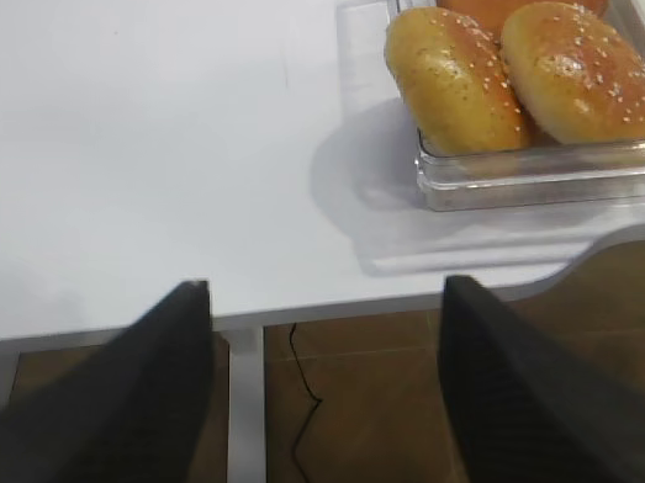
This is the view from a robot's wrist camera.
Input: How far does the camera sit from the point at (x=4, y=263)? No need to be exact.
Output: Roughly 31 centimeters from the viewpoint.
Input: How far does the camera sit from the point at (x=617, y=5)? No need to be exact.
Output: Roughly 33 centimeters from the viewpoint.
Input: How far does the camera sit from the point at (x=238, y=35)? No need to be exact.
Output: Roughly 38 centimeters from the viewpoint.
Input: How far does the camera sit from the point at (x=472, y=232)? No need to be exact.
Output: Roughly 30 centimeters from the viewpoint.
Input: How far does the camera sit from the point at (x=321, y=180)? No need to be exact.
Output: Roughly 32 centimeters from the viewpoint.
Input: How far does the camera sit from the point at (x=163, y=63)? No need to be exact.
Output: Roughly 38 centimeters from the viewpoint.
